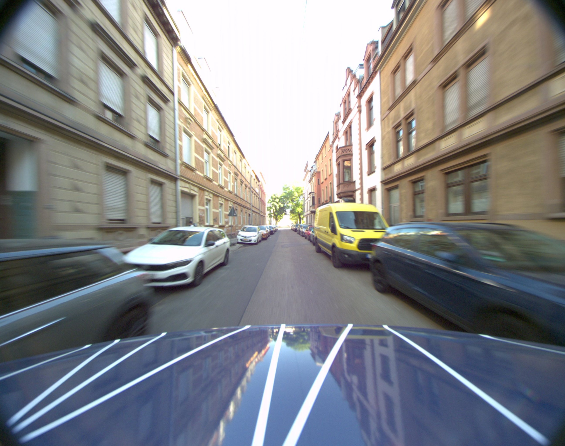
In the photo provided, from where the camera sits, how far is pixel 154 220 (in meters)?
8.92

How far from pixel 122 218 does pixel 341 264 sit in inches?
308

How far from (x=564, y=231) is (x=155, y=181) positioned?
12.9m

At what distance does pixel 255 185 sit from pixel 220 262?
33.8 metres

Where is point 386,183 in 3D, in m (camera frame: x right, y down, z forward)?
(6.17, -2.51, 11.92)

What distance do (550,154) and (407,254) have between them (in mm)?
4736

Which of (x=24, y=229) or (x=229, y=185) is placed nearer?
(x=24, y=229)

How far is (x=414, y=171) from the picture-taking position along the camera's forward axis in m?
9.33

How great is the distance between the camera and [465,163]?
695 centimetres

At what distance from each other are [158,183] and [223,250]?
473 cm

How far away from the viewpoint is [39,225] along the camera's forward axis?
459 centimetres

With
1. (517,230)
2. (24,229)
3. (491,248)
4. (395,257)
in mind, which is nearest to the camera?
(491,248)

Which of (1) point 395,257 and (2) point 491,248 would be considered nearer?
(2) point 491,248

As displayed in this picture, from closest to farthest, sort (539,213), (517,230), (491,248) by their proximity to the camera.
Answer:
(491,248) < (539,213) < (517,230)

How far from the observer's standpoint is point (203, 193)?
1407cm

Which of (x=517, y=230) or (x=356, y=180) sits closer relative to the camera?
(x=517, y=230)

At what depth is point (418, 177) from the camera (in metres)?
9.39

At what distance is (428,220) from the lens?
28.7 ft

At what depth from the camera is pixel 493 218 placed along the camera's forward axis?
19.8 ft

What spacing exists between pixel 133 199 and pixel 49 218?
281 cm

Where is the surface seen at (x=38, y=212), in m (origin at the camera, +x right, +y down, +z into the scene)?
(-5.67, -0.30, 4.60)

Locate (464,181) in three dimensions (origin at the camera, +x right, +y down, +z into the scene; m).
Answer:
(6.52, -1.58, 7.15)

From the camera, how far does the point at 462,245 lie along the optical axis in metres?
2.70
